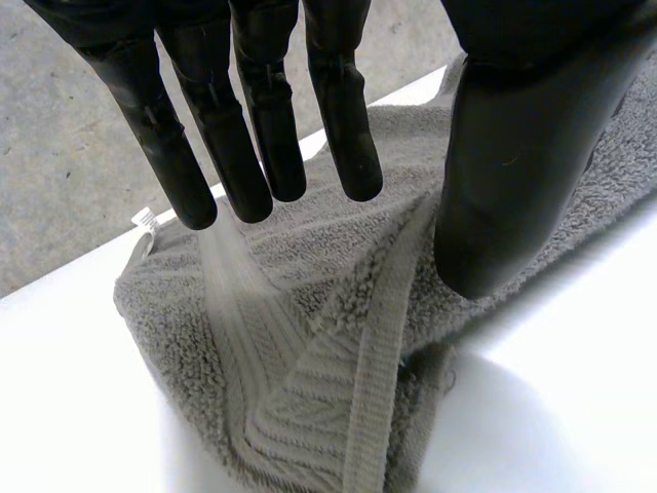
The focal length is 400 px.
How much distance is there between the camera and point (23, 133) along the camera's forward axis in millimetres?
488

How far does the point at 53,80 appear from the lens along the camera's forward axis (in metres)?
0.495

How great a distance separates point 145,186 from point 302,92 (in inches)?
11.92

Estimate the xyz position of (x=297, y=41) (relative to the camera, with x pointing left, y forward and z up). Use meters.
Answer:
(0.054, 0.665, 0.346)

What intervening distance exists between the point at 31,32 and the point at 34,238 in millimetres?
248

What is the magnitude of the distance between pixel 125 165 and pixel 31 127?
11.1cm

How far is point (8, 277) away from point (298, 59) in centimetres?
52.8

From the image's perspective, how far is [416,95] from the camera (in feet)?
2.405

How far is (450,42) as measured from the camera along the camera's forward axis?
86.1 cm

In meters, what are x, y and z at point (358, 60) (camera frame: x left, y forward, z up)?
(-0.054, 0.738, 0.349)

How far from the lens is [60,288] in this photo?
457 mm

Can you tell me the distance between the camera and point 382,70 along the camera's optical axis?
2.531 feet

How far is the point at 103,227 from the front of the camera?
551 millimetres

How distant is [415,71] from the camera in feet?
2.682

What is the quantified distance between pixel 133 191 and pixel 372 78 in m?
0.474

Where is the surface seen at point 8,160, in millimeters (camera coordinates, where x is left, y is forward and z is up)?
(389, 484, 108)

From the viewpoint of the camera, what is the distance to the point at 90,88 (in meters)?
0.517
